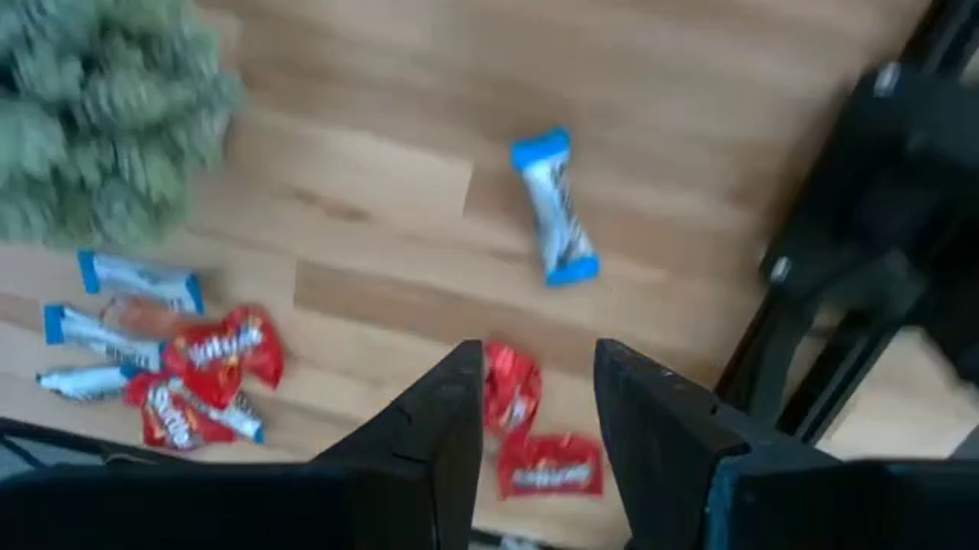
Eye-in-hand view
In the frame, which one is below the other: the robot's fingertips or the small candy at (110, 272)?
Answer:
The robot's fingertips appear below the small candy at (110, 272) in the frame.
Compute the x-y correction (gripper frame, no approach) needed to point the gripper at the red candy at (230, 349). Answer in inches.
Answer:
Shift 8in left and 5in down.
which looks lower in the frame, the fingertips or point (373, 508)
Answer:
Point (373, 508) is lower in the frame.
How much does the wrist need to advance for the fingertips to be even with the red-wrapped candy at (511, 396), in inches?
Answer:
The red-wrapped candy at (511, 396) is 8in ahead.
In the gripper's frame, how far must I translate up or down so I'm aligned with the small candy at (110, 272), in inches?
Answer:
Move the gripper 2in down.
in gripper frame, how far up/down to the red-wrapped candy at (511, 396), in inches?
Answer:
The gripper should go 6in down.
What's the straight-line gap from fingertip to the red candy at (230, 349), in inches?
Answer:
Around 12in to the red candy at (230, 349).
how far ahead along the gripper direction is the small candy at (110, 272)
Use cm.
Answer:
The small candy at (110, 272): 21cm.
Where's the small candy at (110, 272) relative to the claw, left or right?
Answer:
It's left for the small candy at (110, 272).
